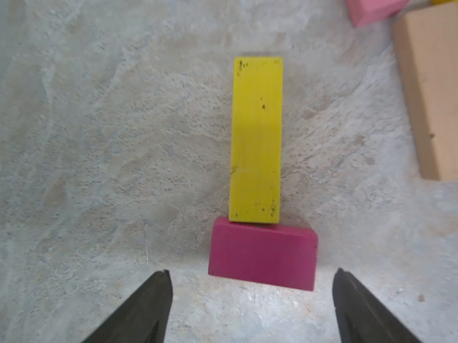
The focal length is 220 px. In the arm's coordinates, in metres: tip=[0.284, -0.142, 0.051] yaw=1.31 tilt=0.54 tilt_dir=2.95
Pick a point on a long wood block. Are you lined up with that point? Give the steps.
Long wood block: at (429, 33)
Where the gripper would land: (254, 258)
Gap right in the image ≈ 0.094 m
Gap up in the image ≈ 0.112 m
Image right, in the arm's axes = (cos(yaw), sin(yaw)) = (cos(1.31), sin(1.31)) = (0.258, 0.966)
Image up, in the arm's axes = (-sin(yaw), cos(yaw)) = (-0.966, 0.258)
Move = gap right × image right + gap up × image up = 0.094 × (0.258, 0.966) + 0.112 × (-0.966, 0.258) = (-0.084, 0.120) m
New position = tip + move = (0.284, -0.142) + (-0.084, 0.120) = (0.200, -0.022) m
Length of the move = √((-0.084)² + 0.120²) = 0.146 m
Lined up (within 0.02 m)? 0.146 ≥ 0.02, so no
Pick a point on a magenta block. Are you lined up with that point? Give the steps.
Magenta block: at (260, 253)
Where the gripper would land: (254, 258)
Gap right in the image ≈ 0.002 m
Gap up in the image ≈ 0.003 m
Image right, in the arm's axes = (cos(yaw), sin(yaw)) = (cos(1.31), sin(1.31)) = (0.258, 0.966)
Image up, in the arm's axes = (-sin(yaw), cos(yaw)) = (-0.966, 0.258)
Move = gap right × image right + gap up × image up = 0.002 × (0.258, 0.966) + 0.003 × (-0.966, 0.258) = (-0.002, 0.003) m
New position = tip + move = (0.284, -0.142) + (-0.002, 0.003) = (0.282, -0.139) m
Length of the move = √((-0.002)² + 0.003²) = 0.004 m
Lined up (within 0.02 m)? 0.004 < 0.02, so yes
